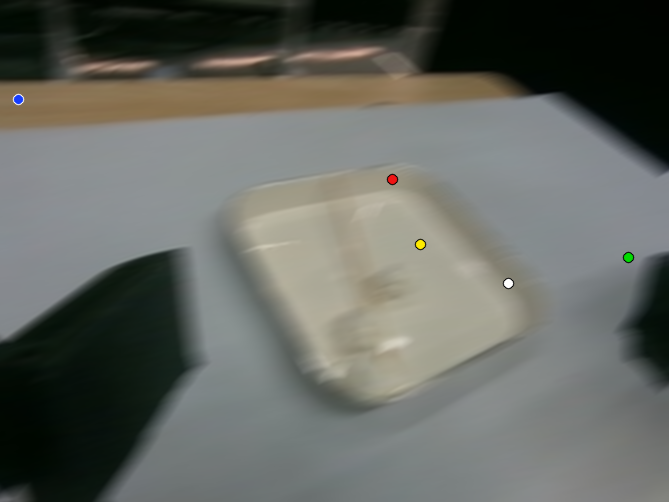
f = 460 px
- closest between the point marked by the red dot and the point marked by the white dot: The point marked by the white dot
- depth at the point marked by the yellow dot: 295 millimeters
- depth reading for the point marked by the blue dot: 353 millimeters
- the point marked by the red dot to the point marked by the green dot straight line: 197 millimeters
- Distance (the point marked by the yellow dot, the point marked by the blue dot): 316 millimeters
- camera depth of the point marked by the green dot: 337 millimeters
